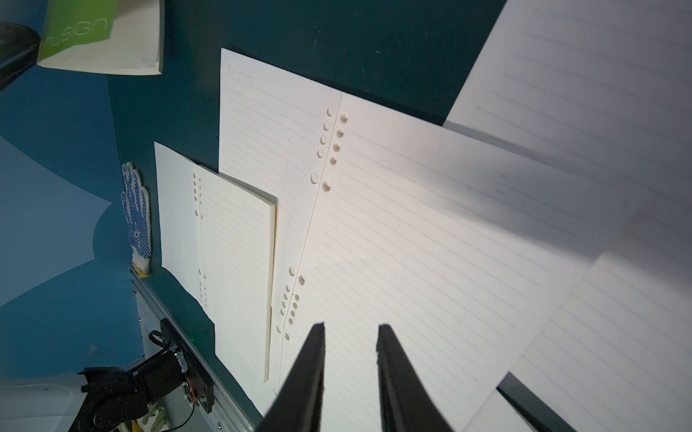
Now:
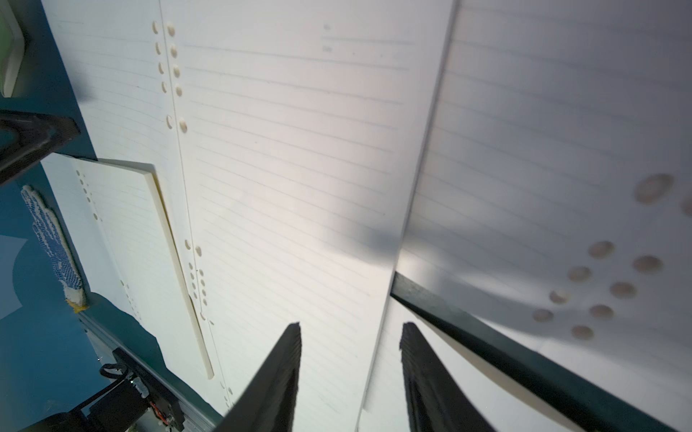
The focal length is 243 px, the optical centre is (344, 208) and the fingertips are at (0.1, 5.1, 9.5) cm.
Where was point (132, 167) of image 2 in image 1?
[257, 194]
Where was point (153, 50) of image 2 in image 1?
[320, 125]
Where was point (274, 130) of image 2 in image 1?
[422, 225]
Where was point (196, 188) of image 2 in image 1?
[320, 234]
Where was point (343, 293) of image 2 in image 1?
[448, 369]
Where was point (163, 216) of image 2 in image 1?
[272, 240]
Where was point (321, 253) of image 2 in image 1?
[437, 331]
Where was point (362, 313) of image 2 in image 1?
[464, 393]
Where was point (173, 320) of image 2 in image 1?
[244, 320]
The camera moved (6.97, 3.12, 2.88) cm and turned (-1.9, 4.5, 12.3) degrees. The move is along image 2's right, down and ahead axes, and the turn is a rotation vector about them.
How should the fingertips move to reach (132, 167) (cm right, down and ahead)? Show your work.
In image 1: (257, 194)
Lens distortion: small
With the camera's turn undone = (257, 194) rotated by (1.9, -4.5, -12.3) degrees = (233, 207)
Parallax in x = 233 - 132 = 101 px
Pixels from centre = 233 - 344 = -111 px
Depth = (focal length * move right - pixels from centre * move ahead) / parallax = (243 * 6.97 - (-111) * 2.88) / 101 = (1693.71 - (-319.68)) / 101 = 2013.39 / 101 = 19.9 cm
Right of the camera: about -17.4 cm
Down from the camera: about -3.1 cm
Offset = (right, down, depth) - fingertips = (-17.4, -3.1, 19.9) - (0.1, 5.1, 9.5) = (-17.5, -8.2, 10.4) cm
Between the fingers? no
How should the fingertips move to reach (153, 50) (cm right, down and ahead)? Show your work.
In image 1: (320, 125)
Lens distortion: small
With the camera's turn undone = (320, 125) rotated by (1.9, -4.5, -12.3) degrees = (282, 124)
Parallax in x = 282 - 153 = 129 px
Pixels from centre = 282 - 344 = -62 px
Depth = (focal length * move right - pixels from centre * move ahead) / parallax = (243 * 6.97 - (-62) * 2.88) / 129 = (1693.71 - (-178.56)) / 129 = 1872.27 / 129 = 14.5 cm
Right of the camera: about -11.5 cm
Down from the camera: about -8.8 cm
Offset = (right, down, depth) - fingertips = (-11.5, -8.8, 14.5) - (0.1, 5.1, 9.5) = (-11.6, -13.9, 5.0) cm
Between the fingers? no
